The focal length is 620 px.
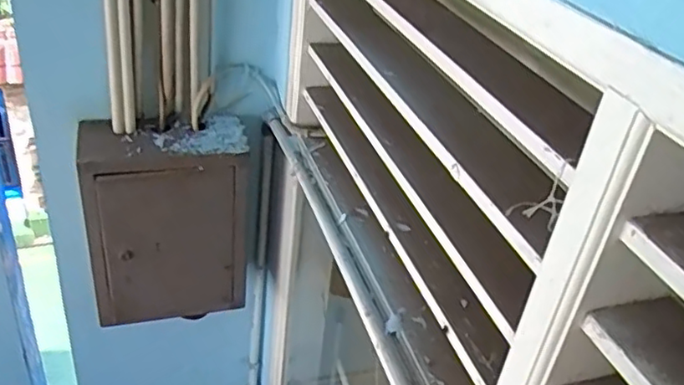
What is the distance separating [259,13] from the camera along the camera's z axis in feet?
3.911

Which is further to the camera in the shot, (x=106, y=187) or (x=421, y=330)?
(x=106, y=187)

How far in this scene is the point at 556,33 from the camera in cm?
42.7

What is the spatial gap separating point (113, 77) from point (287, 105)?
323 mm

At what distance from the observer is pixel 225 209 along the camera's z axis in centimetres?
120.5

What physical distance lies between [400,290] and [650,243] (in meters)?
0.472

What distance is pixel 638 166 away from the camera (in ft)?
1.274

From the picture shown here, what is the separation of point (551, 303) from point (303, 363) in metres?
1.331

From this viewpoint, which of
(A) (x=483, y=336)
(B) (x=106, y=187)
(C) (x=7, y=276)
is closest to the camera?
(A) (x=483, y=336)

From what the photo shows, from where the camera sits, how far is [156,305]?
129.8 cm

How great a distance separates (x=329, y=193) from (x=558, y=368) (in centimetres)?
58.2

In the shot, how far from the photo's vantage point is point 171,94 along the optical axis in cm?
118.7

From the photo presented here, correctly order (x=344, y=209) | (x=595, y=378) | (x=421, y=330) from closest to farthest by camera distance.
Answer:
(x=595, y=378)
(x=421, y=330)
(x=344, y=209)

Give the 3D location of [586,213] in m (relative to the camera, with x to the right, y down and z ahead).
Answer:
(0.166, 0.014, 0.423)

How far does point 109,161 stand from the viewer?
1.083m

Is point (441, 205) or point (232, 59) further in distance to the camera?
point (232, 59)

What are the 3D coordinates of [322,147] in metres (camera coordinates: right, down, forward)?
(-0.036, -0.081, 1.131)

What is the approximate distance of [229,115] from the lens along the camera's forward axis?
4.131ft

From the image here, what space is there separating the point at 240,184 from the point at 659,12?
36.30 inches

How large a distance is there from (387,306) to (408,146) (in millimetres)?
212

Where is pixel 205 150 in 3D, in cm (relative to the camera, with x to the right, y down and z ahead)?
(-25.2, -7.8, 114.7)

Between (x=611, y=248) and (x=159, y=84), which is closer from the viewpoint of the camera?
(x=611, y=248)

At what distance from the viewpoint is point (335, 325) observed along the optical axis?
5.323 ft
